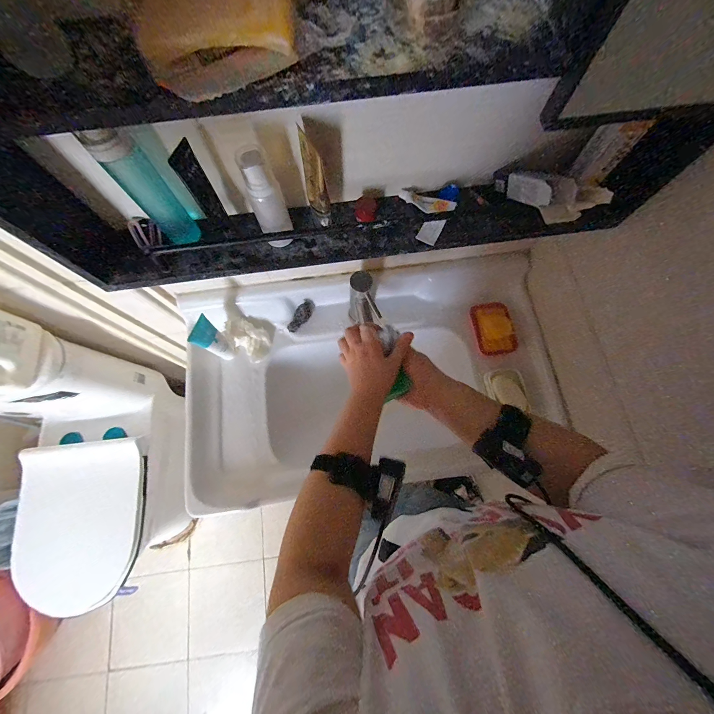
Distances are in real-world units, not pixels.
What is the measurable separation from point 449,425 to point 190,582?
4.921 feet

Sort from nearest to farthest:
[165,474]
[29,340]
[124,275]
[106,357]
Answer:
[124,275], [29,340], [106,357], [165,474]

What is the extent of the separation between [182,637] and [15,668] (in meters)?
0.566

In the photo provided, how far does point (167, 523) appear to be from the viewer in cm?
129.4

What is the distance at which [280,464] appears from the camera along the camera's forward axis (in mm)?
692

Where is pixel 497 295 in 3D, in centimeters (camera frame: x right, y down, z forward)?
(33.9, -14.9, 73.6)

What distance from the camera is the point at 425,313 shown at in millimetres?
772

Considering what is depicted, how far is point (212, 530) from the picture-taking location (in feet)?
4.444

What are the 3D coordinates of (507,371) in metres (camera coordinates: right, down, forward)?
(0.350, 0.034, 0.711)

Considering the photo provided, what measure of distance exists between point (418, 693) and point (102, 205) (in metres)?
0.619

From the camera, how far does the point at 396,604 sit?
260 mm

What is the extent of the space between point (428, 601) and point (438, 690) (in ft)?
0.198

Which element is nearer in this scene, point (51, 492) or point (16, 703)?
point (51, 492)

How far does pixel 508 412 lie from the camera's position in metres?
0.390

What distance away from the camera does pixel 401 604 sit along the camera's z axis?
257mm

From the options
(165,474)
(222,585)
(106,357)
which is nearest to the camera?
(106,357)

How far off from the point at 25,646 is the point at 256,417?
1481 millimetres

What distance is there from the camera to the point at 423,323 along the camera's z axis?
78.0 cm

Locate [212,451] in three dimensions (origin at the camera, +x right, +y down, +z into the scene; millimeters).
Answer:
(-324, 212, 688)

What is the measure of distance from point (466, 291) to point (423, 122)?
1.319 feet

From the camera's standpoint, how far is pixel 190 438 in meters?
0.666

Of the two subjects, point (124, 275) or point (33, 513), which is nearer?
point (124, 275)
